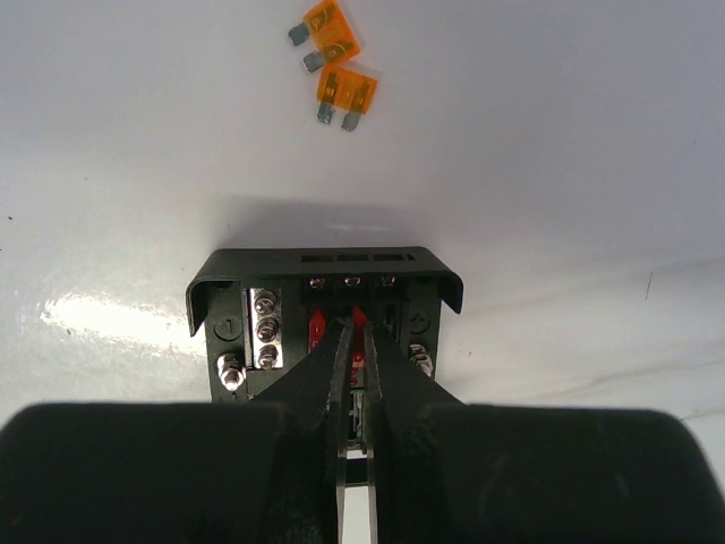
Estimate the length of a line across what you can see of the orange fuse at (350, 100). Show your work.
Physical size ≈ 1.8 cm
Edges: (317, 90), (369, 107)
Size in the image = √((369 - 317)² + (107 - 90)²) = 55 px
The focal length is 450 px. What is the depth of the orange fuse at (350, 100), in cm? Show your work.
Depth = focal length × physical size / size in the image = 450 × 1.8 / 55 = 14.7 cm
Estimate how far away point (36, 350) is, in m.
0.166
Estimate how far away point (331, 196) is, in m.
0.162
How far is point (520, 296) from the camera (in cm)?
18.8
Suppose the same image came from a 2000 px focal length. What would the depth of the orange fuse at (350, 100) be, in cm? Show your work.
Depth = focal length × physical size / size in the image = 2000 × 1.8 / 55 = 65.5 cm
